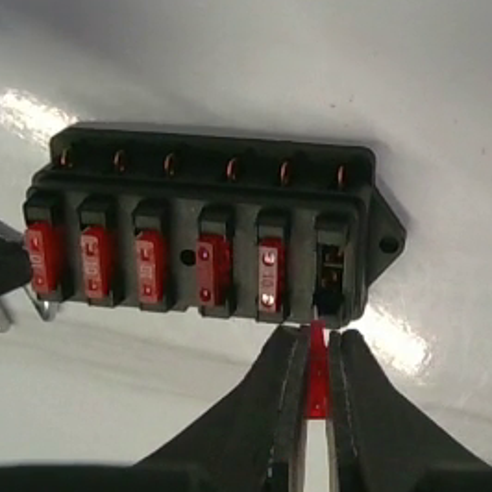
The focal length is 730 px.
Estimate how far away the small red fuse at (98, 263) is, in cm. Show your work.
True size ≈ 2.0 cm
Endpoints: (98, 226), (98, 300)
Size in the image = 300 - 226 = 74 px
Distance = focal length * true size / size in the image = 730 * 2.0 / 74 = 19.7 cm
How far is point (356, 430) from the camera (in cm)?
8.9
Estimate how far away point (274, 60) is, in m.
0.197
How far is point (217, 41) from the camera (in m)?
0.197
